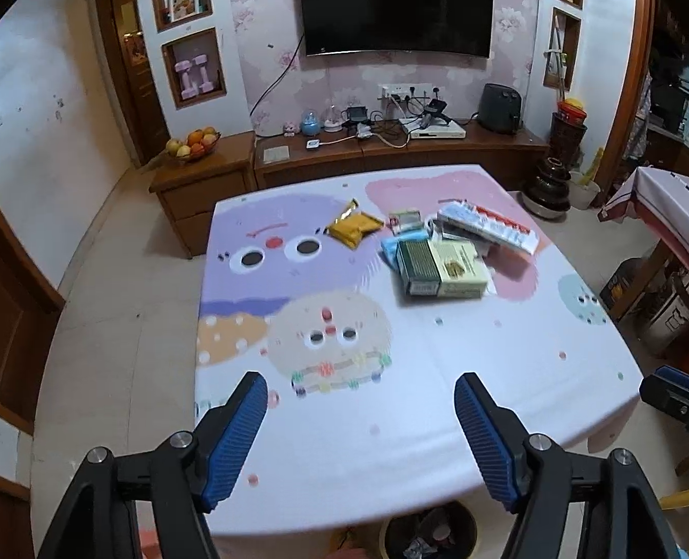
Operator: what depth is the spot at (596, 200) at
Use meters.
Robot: It's 1.704 meters away.
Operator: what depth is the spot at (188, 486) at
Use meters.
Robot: It's 0.059 meters away.
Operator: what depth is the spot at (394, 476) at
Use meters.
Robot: It's 0.297 meters away.
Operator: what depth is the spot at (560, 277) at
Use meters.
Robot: It's 0.473 meters away.
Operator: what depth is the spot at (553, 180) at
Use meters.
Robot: It's 1.501 meters away.
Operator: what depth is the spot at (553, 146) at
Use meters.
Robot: It's 1.645 meters away.
